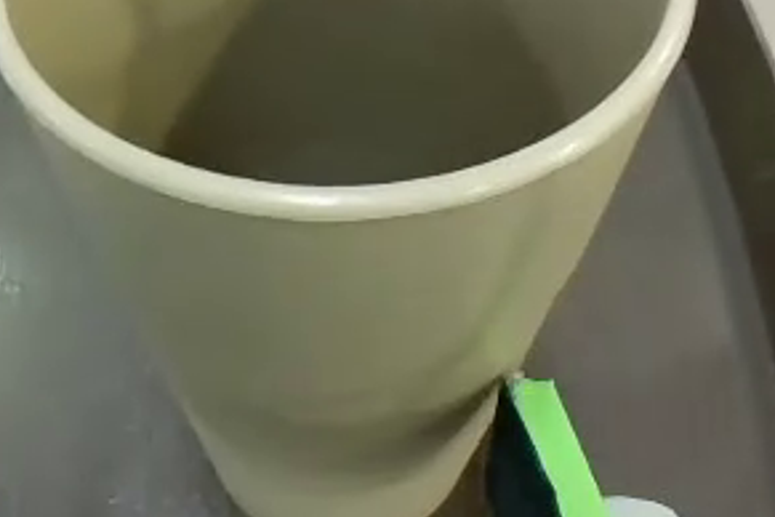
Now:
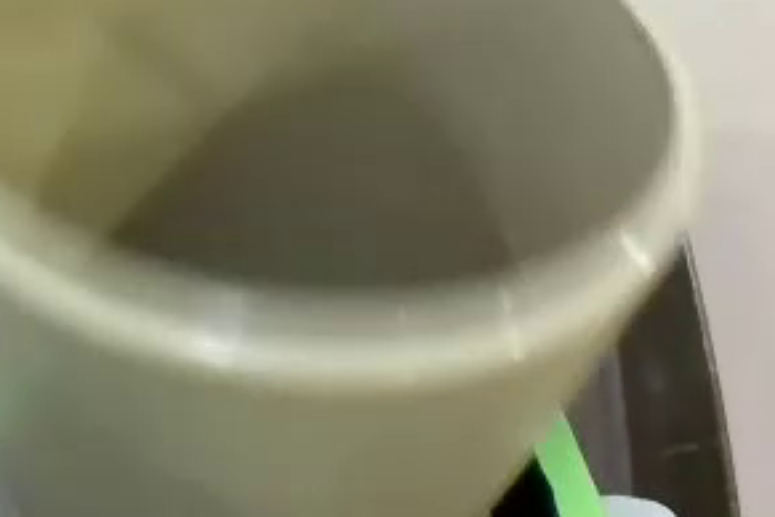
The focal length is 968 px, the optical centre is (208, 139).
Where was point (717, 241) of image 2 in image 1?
out of view
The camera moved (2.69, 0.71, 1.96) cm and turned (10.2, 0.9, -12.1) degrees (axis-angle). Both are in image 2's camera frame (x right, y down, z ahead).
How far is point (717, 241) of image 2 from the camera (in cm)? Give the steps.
Same point in image 1: out of view, so can't triangulate
Depth by eye ≈ 31.4 cm
